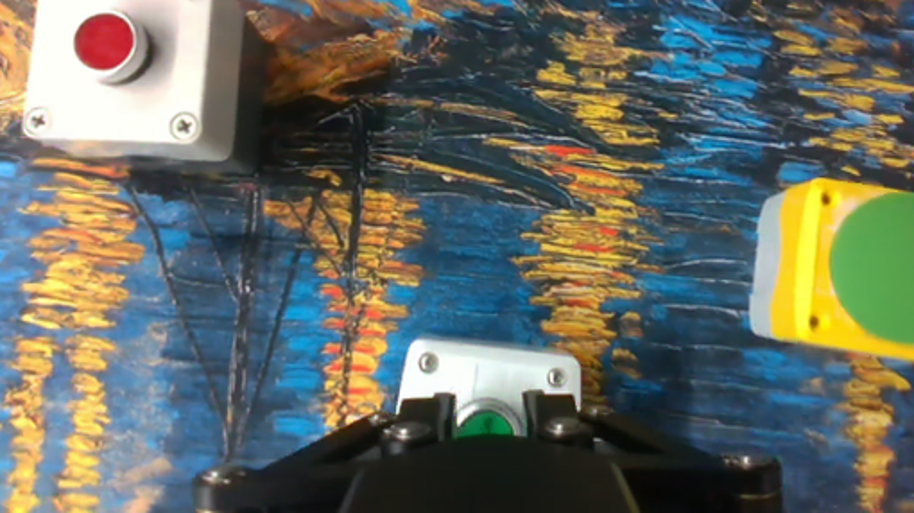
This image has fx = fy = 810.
What's the distance to the red button from the camera position, in millimetres? Reply in plain English.
Answer: Close to 325 millimeters.
How far should the jaws open to grab the red button, in millimetres? Reply in plain English.
Answer: Somewhere near 24 millimeters.
